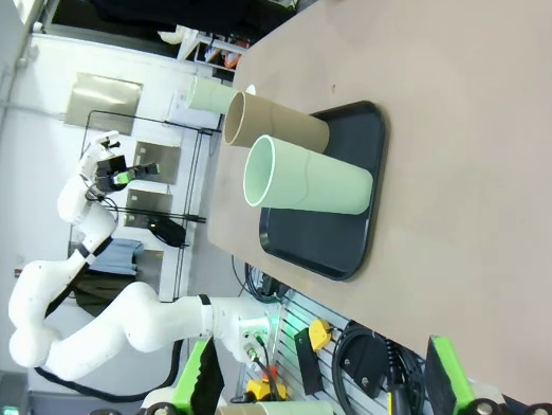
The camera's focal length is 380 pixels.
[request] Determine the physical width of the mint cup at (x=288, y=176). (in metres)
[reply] 0.071 meters
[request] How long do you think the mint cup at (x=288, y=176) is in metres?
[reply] 0.168 meters
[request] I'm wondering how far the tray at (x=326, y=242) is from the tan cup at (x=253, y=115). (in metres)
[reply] 0.224 meters
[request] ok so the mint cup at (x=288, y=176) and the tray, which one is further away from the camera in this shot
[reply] the tray
